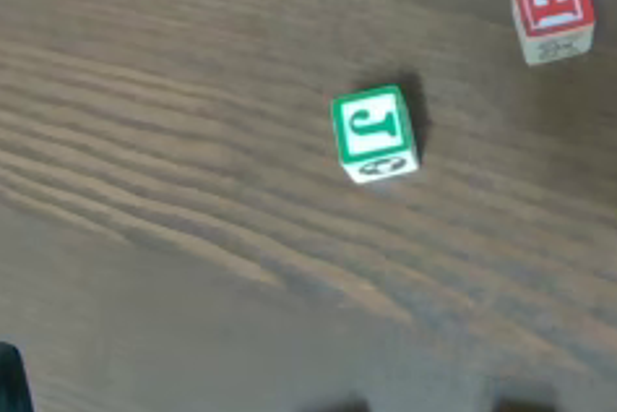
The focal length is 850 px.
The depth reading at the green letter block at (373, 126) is 0.357 m.
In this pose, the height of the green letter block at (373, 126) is 0.031 m.
